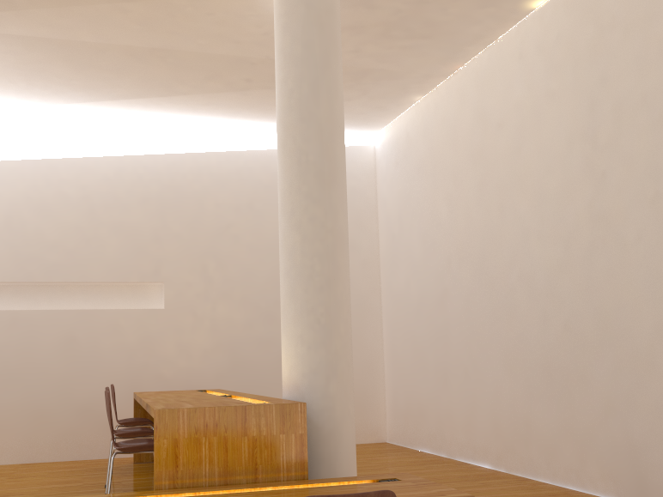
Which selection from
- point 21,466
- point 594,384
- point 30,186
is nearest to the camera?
point 594,384

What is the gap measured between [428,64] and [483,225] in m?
1.40

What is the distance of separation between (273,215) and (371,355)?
69.4 inches

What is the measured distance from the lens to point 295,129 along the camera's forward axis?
4599mm

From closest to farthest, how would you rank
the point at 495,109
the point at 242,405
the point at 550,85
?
the point at 242,405 → the point at 550,85 → the point at 495,109

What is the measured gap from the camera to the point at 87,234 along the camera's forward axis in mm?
7234

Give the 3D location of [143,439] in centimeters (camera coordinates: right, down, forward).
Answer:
(-109, 112, 441)

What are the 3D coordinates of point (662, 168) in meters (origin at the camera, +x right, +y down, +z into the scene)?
(1.71, -0.41, 3.96)

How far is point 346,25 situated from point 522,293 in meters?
2.24

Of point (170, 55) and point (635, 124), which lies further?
point (170, 55)

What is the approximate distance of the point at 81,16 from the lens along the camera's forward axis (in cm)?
523

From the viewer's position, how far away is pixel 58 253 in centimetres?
713

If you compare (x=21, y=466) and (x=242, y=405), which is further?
(x=21, y=466)

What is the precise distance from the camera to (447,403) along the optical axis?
21.0 ft

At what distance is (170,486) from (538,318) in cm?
267

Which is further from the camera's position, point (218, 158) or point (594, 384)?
point (218, 158)

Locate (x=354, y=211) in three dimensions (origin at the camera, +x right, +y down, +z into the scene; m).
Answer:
(0.24, -0.39, 8.03)

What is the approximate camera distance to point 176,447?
12.0 feet

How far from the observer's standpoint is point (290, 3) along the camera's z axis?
472 centimetres

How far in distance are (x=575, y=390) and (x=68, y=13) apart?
4.14 m

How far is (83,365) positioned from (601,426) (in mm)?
4675

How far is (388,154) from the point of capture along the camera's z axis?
25.7 ft

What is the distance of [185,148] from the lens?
305 inches
